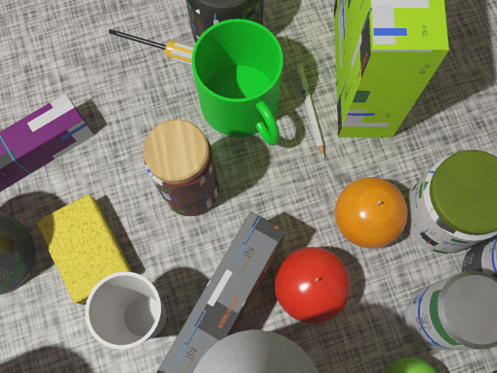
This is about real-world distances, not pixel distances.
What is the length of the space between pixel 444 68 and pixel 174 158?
0.363 meters

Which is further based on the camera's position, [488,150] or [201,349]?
[488,150]

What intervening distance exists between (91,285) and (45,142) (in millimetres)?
160

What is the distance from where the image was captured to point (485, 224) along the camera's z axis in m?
0.535

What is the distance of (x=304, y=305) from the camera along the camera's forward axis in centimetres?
55.7

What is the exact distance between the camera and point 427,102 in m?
0.681

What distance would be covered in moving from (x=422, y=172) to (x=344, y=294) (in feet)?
0.602

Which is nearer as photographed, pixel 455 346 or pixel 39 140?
pixel 455 346

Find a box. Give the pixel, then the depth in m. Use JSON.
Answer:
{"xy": [384, 61], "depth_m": 0.493}

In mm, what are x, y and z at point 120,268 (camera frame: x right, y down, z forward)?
(-130, 84, 597)

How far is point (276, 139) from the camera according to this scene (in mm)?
605

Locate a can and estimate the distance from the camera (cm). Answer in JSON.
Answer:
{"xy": [455, 312], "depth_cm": 49.7}

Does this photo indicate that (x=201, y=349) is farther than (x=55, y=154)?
No

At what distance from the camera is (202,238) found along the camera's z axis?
0.639m

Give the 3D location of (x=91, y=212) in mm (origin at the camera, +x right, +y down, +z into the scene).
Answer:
(-165, 27, 613)

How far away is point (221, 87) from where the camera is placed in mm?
684

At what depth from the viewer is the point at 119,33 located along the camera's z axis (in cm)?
69.2

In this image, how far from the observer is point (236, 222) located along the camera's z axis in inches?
25.35

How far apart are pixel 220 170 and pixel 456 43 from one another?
32.2 cm
